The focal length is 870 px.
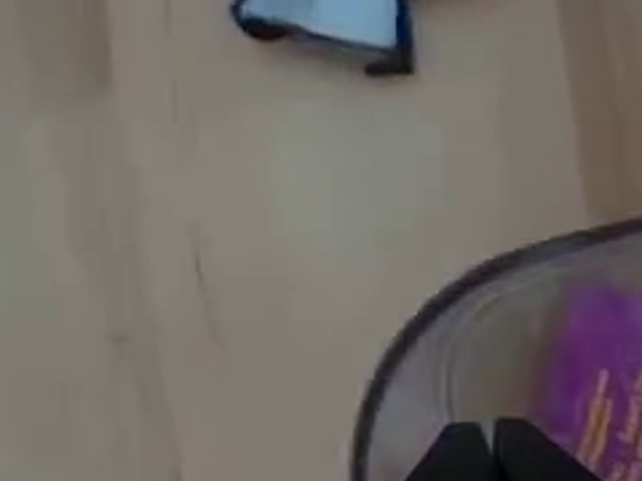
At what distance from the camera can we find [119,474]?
0.221m

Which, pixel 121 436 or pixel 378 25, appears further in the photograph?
pixel 121 436

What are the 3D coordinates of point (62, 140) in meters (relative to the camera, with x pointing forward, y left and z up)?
(0.225, 0.064, 0.025)

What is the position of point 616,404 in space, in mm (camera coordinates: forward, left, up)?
(197, -69, -38)

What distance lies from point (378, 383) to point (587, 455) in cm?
5.3

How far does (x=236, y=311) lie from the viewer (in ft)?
0.716

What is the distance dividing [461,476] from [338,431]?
0.132 meters

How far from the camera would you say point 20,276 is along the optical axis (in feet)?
0.740

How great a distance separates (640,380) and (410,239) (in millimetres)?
64

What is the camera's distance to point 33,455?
22.4 cm

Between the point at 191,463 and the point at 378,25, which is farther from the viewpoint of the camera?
the point at 191,463

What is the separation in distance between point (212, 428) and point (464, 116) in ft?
0.326

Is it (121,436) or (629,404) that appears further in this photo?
(121,436)

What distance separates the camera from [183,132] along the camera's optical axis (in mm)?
221

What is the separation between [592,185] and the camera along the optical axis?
208 mm

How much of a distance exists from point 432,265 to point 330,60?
2.20 inches

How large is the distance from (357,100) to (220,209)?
43 mm

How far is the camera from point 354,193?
215 mm

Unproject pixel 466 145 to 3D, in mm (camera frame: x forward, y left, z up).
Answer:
(212, -36, 23)

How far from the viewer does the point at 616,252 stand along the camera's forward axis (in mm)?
207

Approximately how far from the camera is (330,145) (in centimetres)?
21.6
